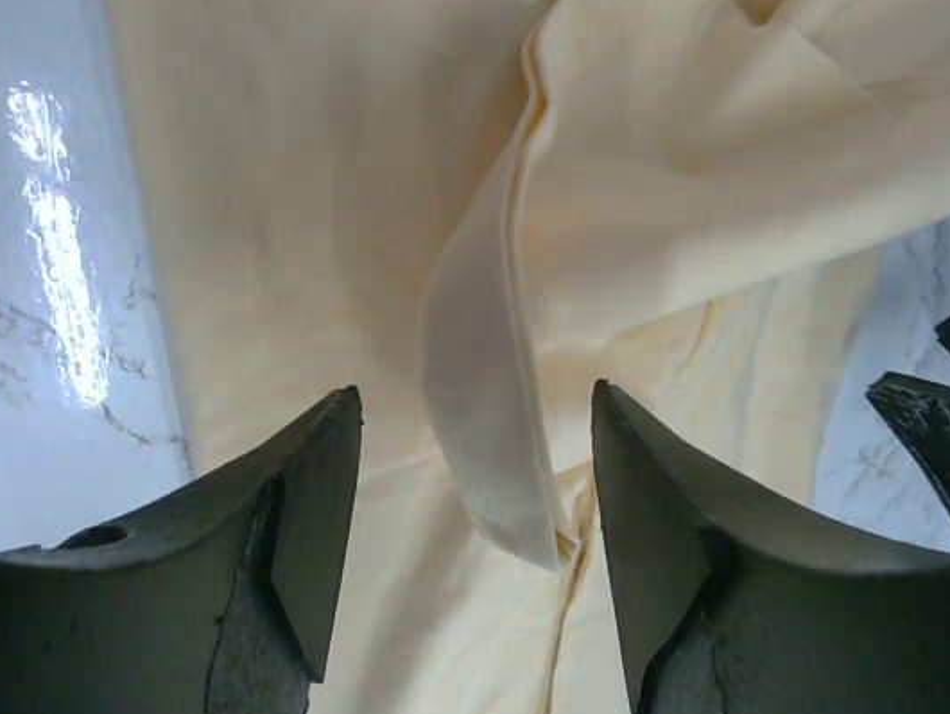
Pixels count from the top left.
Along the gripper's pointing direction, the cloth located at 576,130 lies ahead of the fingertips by 0.080 metres.
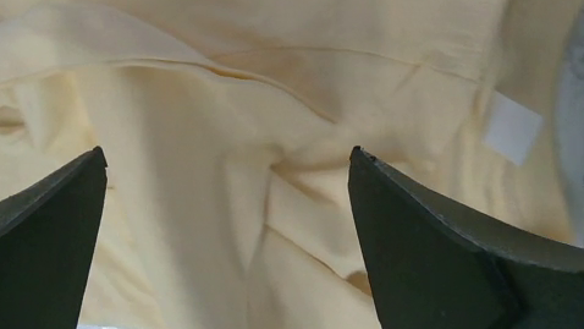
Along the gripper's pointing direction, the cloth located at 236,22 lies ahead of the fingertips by 0.113 metres.
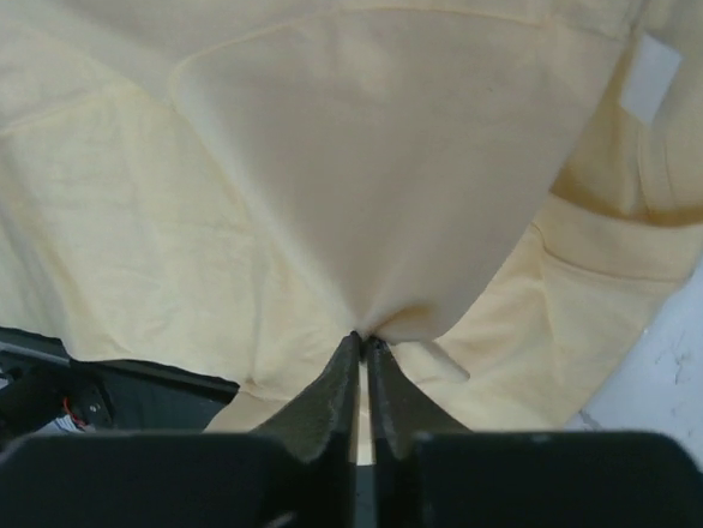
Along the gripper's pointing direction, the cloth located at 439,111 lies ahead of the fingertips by 0.122 metres.
